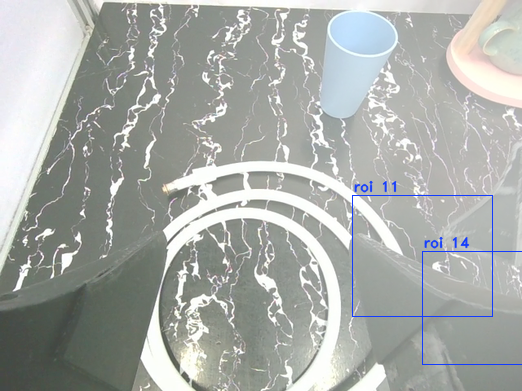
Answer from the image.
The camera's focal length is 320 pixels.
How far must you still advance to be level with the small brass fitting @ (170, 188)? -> 196 millimetres more.
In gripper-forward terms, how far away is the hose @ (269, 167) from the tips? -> Looks like 239 millimetres.
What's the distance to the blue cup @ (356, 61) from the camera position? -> The depth is 382 millimetres.
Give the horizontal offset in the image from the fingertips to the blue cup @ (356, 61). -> 114 millimetres to the right to line up with the blue cup @ (356, 61).
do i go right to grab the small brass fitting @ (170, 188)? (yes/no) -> No.
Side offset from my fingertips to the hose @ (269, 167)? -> Around 11 millimetres to the right.
